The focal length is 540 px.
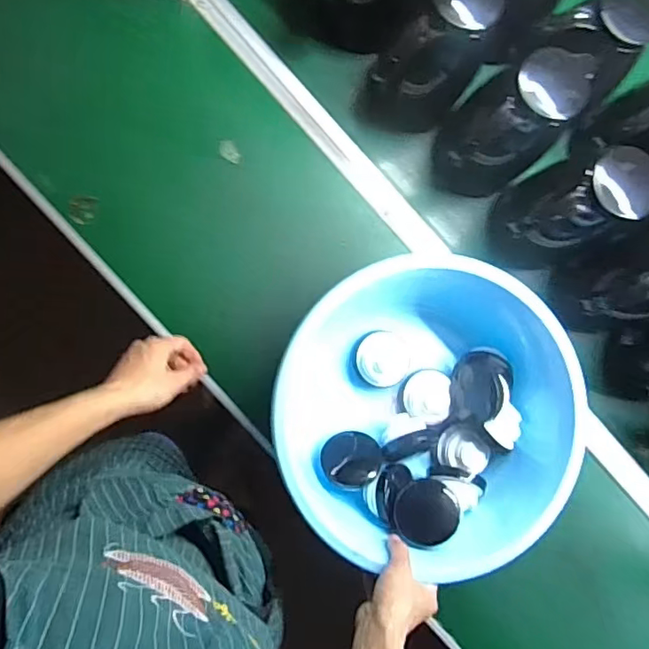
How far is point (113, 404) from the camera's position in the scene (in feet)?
1.792

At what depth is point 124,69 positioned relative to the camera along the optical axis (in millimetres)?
766

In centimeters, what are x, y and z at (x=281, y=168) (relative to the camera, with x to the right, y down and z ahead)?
(-6.1, -22.2, 77.0)

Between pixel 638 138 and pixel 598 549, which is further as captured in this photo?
pixel 598 549

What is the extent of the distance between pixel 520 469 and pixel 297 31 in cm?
70.9

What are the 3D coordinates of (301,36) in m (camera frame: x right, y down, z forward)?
(-0.034, -0.429, 0.808)

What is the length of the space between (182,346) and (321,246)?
25.1cm

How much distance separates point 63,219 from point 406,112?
49.2cm

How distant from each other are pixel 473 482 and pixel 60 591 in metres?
0.537

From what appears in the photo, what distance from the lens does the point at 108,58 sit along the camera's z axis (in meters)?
0.763

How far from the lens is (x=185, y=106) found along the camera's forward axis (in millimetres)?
773

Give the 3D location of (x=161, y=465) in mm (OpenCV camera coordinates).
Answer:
(-217, 187, 723)

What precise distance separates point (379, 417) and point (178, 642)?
460mm

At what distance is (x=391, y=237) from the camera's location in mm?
748

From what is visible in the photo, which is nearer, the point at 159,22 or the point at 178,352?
the point at 178,352

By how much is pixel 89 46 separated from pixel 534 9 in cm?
59.7

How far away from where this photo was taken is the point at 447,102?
75.9cm

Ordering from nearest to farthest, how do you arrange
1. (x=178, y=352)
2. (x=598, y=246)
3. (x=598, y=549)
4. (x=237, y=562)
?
(x=237, y=562) < (x=178, y=352) < (x=598, y=246) < (x=598, y=549)

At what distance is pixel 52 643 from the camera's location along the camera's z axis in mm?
240

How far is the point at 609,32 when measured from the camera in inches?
24.40

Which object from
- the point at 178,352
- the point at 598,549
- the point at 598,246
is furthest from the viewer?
the point at 598,549

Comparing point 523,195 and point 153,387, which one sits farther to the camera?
point 523,195

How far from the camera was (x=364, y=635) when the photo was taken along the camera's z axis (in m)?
0.534
